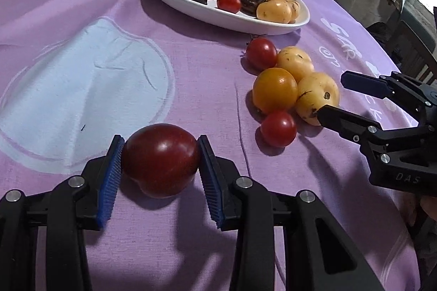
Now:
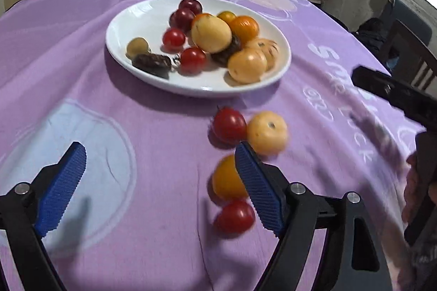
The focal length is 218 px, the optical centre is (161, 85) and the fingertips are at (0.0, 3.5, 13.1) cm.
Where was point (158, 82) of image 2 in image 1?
[197, 9]
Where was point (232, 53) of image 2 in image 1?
[260, 3]
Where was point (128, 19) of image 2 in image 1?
out of view
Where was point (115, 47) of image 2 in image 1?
out of view
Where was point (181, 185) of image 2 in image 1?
[220, 97]
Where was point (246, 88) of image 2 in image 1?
[277, 24]
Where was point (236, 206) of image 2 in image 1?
[279, 116]
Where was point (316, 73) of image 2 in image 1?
[329, 37]
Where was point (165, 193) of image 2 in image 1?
[204, 102]
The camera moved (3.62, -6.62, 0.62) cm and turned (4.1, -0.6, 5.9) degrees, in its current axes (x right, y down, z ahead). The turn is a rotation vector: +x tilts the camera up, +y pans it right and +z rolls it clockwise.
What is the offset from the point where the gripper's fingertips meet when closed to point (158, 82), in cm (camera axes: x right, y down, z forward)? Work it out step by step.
In image 1: (197, 9)
Lens distortion: too large to triangulate
Depth ~ 20.7 cm
Right of the camera = (x - centre x) * depth / focal length = (158 - 161) * 20.7 / 218 = -0.3 cm
Down from the camera = (y - centre y) * depth / focal length = (82 - 85) * 20.7 / 218 = -0.3 cm
Offset = (right, down, depth) - fingertips = (-0.3, -0.3, 20.7) - (0.0, 3.5, 13.1) = (-0.3, -3.8, 7.6) cm
Between the fingers? no
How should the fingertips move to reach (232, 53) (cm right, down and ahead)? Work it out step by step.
In image 1: (260, 3)
Lens distortion: too large to triangulate
Depth ~ 25.6 cm
Right of the camera ~ 8.8 cm
Down from the camera ~ -3.9 cm
Offset = (right, down, depth) - fingertips = (8.8, -3.9, 25.6) - (0.0, 3.5, 13.1) = (8.8, -7.4, 12.5) cm
Between the fingers? no
